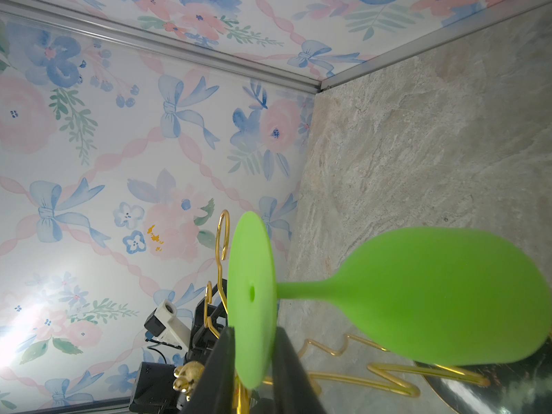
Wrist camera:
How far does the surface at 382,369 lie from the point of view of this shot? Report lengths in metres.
About 0.400 m.

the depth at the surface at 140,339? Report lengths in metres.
About 0.675 m.

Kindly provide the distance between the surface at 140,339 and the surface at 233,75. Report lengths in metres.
About 0.781 m.

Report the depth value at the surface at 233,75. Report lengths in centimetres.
About 62.2 cm.

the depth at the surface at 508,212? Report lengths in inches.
About 11.1 in.

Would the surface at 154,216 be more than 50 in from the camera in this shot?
No.

